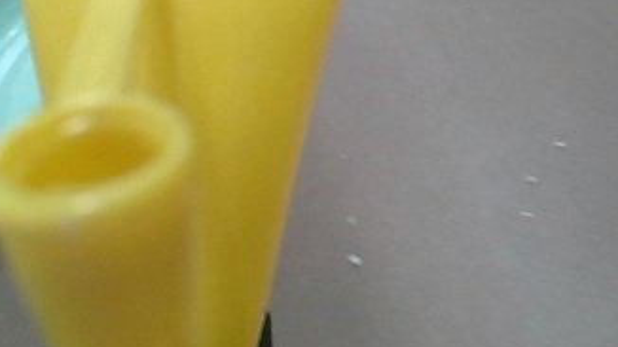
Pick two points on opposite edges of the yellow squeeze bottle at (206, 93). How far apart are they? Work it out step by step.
Real span ≈ 3.4 cm
Opposite edges: (34, 56), (308, 116)
Apparent span = √((308 - 34)² + (116 - 56)²) = 280 px
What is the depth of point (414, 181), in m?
0.31
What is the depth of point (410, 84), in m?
0.34
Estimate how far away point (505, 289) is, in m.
0.27
